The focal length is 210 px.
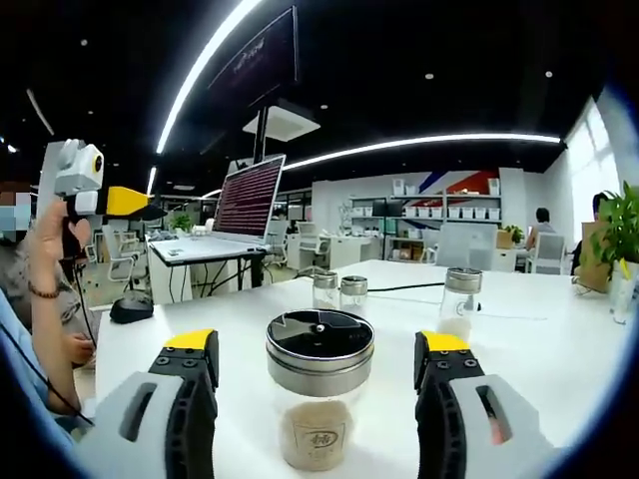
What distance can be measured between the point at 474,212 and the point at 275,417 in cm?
486.7

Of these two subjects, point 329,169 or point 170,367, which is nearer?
point 170,367

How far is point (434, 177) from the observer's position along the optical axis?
4337 mm

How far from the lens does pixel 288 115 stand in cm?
252.4

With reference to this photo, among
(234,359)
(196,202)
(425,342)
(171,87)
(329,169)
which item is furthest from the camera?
(329,169)

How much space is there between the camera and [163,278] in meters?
1.445

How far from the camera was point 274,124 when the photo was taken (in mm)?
2767

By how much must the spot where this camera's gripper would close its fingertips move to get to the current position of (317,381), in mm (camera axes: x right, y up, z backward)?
(-11, -4, 55)

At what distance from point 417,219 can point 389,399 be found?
4.973 m

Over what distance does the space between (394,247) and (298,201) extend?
8.992ft

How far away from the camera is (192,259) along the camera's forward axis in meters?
0.363

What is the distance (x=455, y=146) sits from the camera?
3447 millimetres

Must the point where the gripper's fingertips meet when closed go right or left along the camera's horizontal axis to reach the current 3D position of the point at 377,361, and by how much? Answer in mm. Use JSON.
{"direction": "right", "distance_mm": 68}

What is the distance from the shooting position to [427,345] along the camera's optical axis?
7.8cm

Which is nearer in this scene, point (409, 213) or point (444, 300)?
point (444, 300)

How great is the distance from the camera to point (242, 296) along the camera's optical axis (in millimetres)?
473

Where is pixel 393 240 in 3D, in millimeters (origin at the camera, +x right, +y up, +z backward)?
(1901, -46, -5007)

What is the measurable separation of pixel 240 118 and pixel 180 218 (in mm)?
2562

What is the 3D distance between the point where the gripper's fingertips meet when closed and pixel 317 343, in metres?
0.046

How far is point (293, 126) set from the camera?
284.8 cm

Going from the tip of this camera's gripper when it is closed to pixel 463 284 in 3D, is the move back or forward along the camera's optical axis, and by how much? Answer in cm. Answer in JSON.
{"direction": "forward", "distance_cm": 8.1}

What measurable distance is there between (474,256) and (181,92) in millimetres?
3245

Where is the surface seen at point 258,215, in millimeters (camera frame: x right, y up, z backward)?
(-154, 63, -534)

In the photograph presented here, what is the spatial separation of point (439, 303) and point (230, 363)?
0.454 meters

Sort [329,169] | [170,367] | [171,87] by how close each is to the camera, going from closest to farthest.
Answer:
[170,367], [171,87], [329,169]

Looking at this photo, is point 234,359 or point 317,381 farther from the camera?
point 234,359

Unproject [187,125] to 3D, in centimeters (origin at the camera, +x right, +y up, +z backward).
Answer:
(-214.5, 188.2, -262.6)
